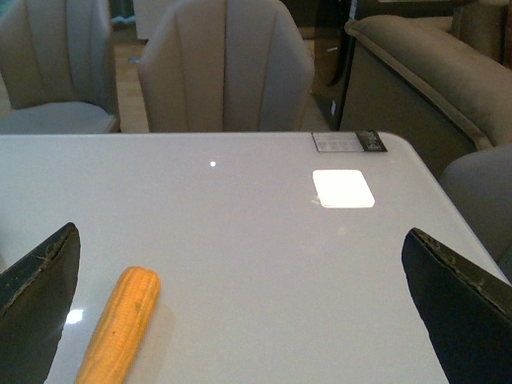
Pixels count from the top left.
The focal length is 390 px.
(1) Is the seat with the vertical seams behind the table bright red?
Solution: No, the seat with the vertical seams is a grey-beige colour.
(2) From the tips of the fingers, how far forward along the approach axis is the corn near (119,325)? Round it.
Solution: 18cm
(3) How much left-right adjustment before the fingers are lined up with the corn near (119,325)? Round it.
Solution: 10cm left
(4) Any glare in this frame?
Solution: Yes, bright reflections on the tabletop.
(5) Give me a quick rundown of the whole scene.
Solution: A glossy light-coloured table fills most of the view, with a long orange item lying near the front left and a label stuck near the far right corner. Padded chairs stand behind the table and a brown upholstered seat is off to the right. Two dark gripper fingers show at the lower left and right edges.
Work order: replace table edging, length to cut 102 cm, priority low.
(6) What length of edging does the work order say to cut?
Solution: The work order says to cut 102 cm of edging.
